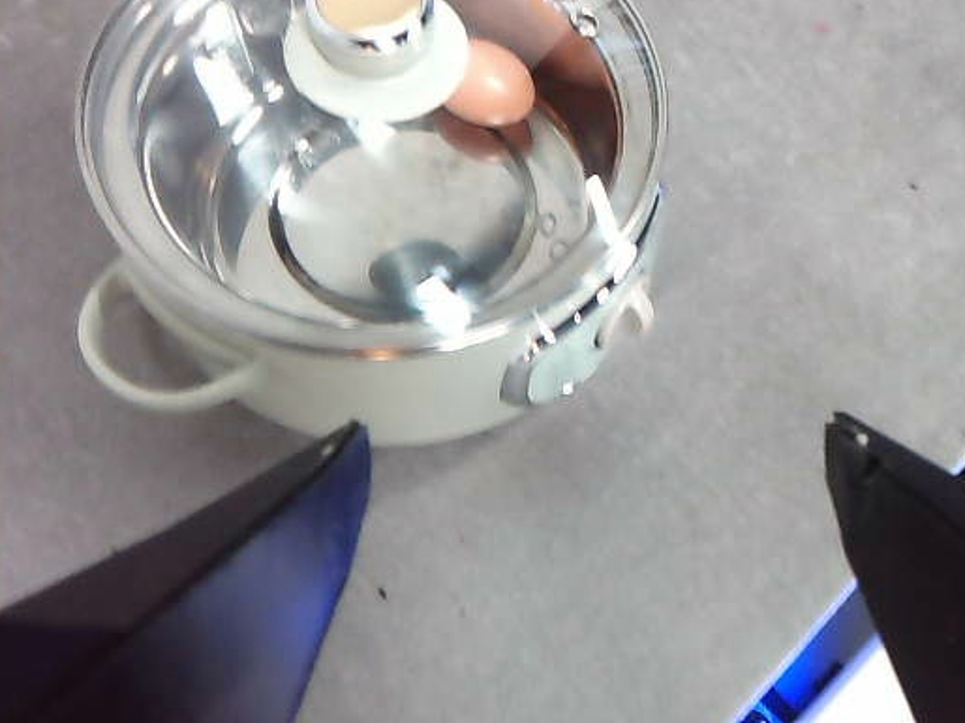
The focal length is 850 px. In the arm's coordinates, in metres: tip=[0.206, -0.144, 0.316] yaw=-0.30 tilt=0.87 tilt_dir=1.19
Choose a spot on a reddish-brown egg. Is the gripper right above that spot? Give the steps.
Reddish-brown egg: pixel (492, 81)
Spot straight below the gripper: (541, 648)
Error right in the picture ≈ -0.035 m
Error up in the picture ≈ 0.265 m
Picture right, in the arm's axes = (cos(yaw), sin(yaw)) = (cos(-0.30), sin(-0.30)) = (0.955, -0.296)
Picture up, in the arm's axes = (-sin(yaw), cos(yaw)) = (0.296, 0.955)
Move = error right * picture right + error up * picture up = -0.035 * (0.955, -0.296) + 0.265 * (0.296, 0.955) = (0.045, 0.263) m
Goal = tip + move = (0.206, -0.144) + (0.045, 0.263) = (0.251, 0.119) m
Distance to move = sqrt(0.045^2 + 0.263^2) = 0.267 m
Lined up (within 0.02 m)? 0.267 >= 0.02, so no
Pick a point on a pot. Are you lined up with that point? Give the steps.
Pot: pixel (387, 387)
Spot straight below the gripper: (541, 648)
Error right in the picture ≈ -0.066 m
Error up in the picture ≈ 0.083 m
Picture right, in the arm's axes = (cos(yaw), sin(yaw)) = (cos(-0.30), sin(-0.30)) = (0.955, -0.296)
Picture up, in the arm's axes = (-sin(yaw), cos(yaw)) = (0.296, 0.955)
Move = error right * picture right + error up * picture up = -0.066 * (0.955, -0.296) + 0.083 * (0.296, 0.955) = (-0.038, 0.099) m
Goal = tip + move = (0.206, -0.144) + (-0.038, 0.099) = (0.168, -0.045) m
Distance to move = sqrt((-0.038)^2 + 0.099^2) = 0.106 m
Lined up (within 0.02 m)? 0.106 >= 0.02, so no
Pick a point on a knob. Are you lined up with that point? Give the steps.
Knob: pixel (372, 10)
Spot straight below the gripper: (541, 648)
Error right in the picture ≈ -0.072 m
Error up in the picture ≈ 0.195 m
Picture right, in the arm's axes = (cos(yaw), sin(yaw)) = (cos(-0.30), sin(-0.30)) = (0.955, -0.296)
Picture up, in the arm's axes = (-sin(yaw), cos(yaw)) = (0.296, 0.955)
Move = error right * picture right + error up * picture up = -0.072 * (0.955, -0.296) + 0.195 * (0.296, 0.955) = (-0.011, 0.208) m
Goal = tip + move = (0.206, -0.144) + (-0.011, 0.208) = (0.195, 0.064) m
Distance to move = sqrt((-0.011)^2 + 0.208^2) = 0.208 m
Lined up (within 0.02 m)? 0.208 >= 0.02, so no
